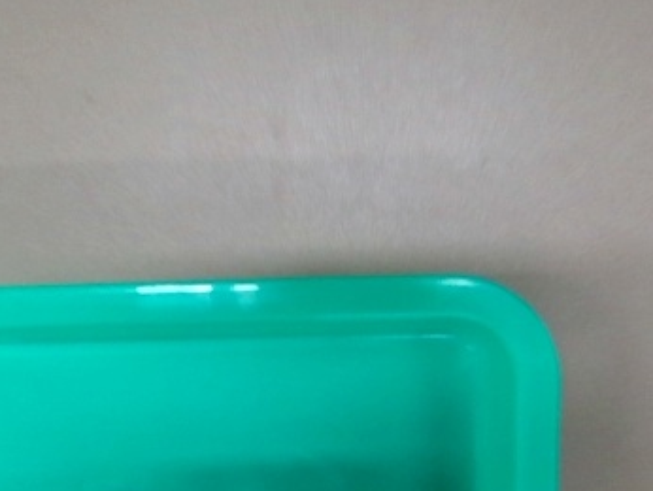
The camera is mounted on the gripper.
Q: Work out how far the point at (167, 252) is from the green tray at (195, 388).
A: That's roughly 5.2 centimetres.
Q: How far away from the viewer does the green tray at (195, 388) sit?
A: It's roughly 27.2 centimetres from the lens.
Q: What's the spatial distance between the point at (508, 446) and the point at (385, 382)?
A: I get 5.0 centimetres.
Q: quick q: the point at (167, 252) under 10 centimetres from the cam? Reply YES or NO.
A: NO.
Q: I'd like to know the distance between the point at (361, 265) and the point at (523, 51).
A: ~9.3 centimetres
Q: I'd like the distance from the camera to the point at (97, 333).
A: Maybe 26.5 centimetres.
